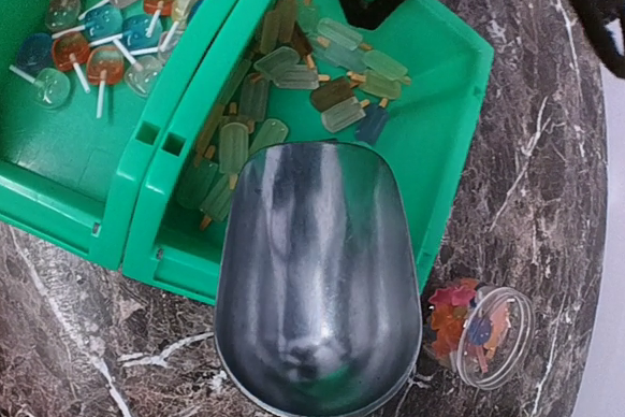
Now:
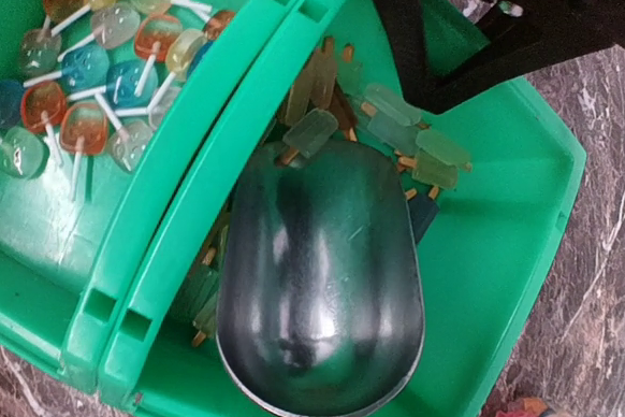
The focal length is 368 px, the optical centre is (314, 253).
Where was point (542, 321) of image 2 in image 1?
[468, 209]
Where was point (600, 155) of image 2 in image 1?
[512, 74]
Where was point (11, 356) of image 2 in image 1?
[25, 242]
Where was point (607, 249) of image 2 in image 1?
[527, 155]
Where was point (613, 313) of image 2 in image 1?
[542, 214]
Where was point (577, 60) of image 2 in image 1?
out of view
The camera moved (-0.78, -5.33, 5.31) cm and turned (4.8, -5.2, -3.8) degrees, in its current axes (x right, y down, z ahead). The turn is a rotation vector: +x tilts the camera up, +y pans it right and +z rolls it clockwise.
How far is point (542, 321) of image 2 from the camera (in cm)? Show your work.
In image 1: (468, 209)
Lens distortion: too large to triangulate
Estimated depth ~ 23.0 cm
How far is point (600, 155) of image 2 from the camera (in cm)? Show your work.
In image 1: (512, 74)
Lens distortion: too large to triangulate
Estimated depth ~ 23.1 cm
